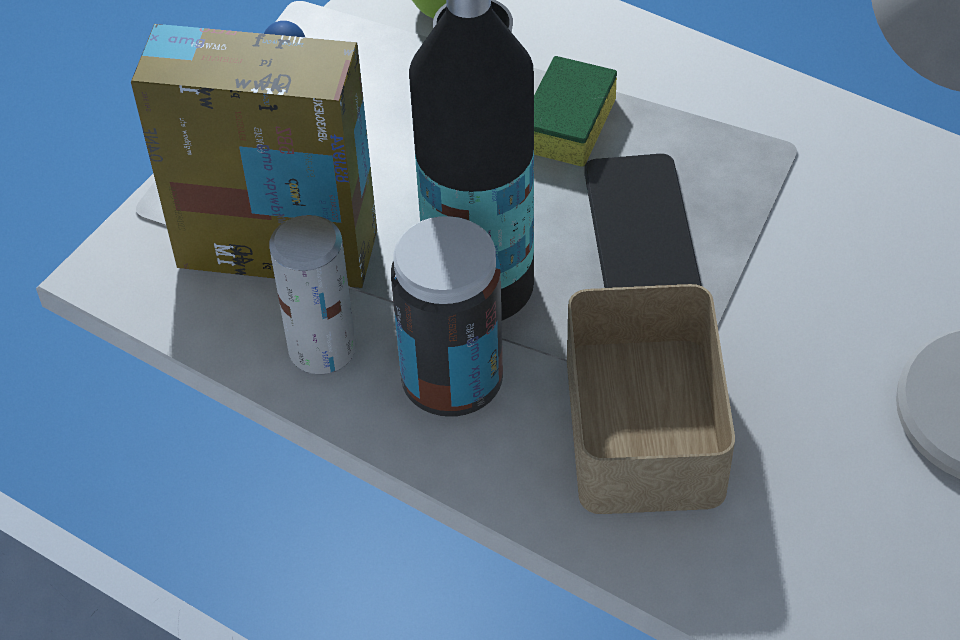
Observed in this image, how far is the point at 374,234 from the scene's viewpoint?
56.52 inches

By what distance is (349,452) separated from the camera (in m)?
1.313

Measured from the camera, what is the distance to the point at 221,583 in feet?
7.580

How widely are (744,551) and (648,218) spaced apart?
0.315 meters

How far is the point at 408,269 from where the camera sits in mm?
1226

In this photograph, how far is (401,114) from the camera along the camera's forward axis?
153.1 centimetres

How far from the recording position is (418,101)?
1.219 m

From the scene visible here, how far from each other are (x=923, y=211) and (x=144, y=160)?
1632 mm

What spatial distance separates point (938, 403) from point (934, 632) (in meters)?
0.185

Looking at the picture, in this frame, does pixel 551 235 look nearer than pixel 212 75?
No

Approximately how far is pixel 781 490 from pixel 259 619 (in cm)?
114.7

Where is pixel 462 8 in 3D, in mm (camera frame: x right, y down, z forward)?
(-12, -208, 1164)

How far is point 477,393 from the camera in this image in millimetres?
1310

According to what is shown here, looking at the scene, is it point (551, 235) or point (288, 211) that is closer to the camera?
point (288, 211)

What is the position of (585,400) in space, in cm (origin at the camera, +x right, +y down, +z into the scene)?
(8.0, 6.1, 133.1)

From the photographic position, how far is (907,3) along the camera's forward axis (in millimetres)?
1105

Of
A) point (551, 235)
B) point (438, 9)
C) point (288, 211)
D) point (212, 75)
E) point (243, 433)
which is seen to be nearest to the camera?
point (212, 75)
